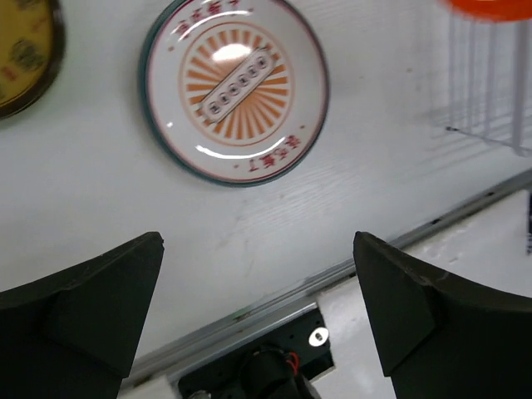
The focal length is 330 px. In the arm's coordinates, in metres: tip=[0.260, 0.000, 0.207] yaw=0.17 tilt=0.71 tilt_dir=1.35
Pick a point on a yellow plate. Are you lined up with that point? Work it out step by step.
Yellow plate: at (32, 25)
Where the gripper would land, going straight down: (205, 179)
Offset right in the picture ≈ -0.121 m
Offset up in the picture ≈ 0.124 m
Picture right, in the arm's axes = (cos(yaw), sin(yaw)) = (cos(0.17), sin(0.17)) = (0.986, 0.169)
Picture up, in the arm's axes = (-sin(yaw), cos(yaw)) = (-0.169, 0.986)
Move = offset right * picture right + offset up * picture up = -0.121 * (0.986, 0.169) + 0.124 * (-0.169, 0.986) = (-0.140, 0.102) m
Target = tip + move = (0.260, 0.000) + (-0.140, 0.102) = (0.120, 0.102) m
Distance to move = sqrt((-0.140)^2 + 0.102^2) = 0.173 m
Lined up (within 0.02 m)? 0.173 >= 0.02, so no
